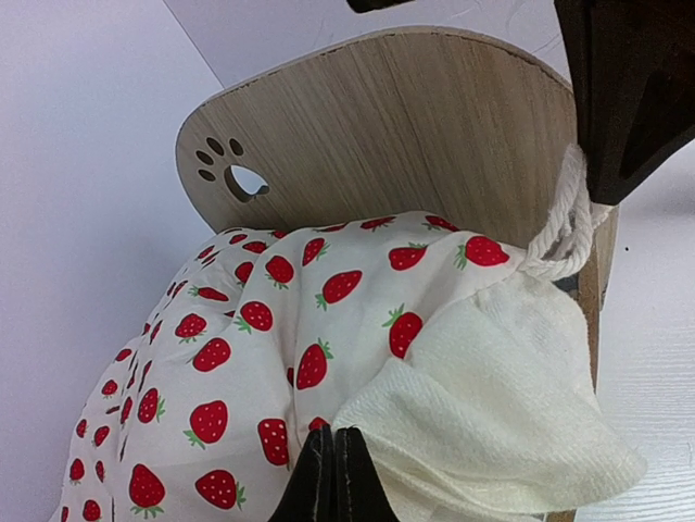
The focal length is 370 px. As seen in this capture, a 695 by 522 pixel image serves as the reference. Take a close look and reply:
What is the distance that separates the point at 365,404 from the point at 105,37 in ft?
1.863

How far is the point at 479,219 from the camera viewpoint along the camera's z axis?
24.3 cm

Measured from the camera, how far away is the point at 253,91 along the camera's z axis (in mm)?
228

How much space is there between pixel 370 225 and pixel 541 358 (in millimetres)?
99

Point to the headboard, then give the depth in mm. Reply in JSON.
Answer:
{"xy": [413, 131], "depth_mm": 209}

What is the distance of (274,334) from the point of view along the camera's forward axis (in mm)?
154

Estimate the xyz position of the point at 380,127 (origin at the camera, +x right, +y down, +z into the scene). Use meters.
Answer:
(0.027, -0.077, 0.217)

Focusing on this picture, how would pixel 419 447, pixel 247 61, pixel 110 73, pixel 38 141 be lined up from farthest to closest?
pixel 247 61
pixel 110 73
pixel 38 141
pixel 419 447

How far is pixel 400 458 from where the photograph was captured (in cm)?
8.3

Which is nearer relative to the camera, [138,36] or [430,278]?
[430,278]

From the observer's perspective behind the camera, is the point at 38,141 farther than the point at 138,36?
No

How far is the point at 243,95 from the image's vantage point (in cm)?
23.3

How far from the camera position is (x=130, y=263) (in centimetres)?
44.1

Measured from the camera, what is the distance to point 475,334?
0.310 ft

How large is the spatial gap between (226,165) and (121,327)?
0.278 m

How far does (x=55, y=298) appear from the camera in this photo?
13.68 inches

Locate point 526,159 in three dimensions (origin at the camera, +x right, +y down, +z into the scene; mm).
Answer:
(110, -55, 192)

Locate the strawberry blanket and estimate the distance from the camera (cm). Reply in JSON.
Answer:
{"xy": [272, 315], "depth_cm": 16.1}

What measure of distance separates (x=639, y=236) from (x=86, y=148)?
0.644 m
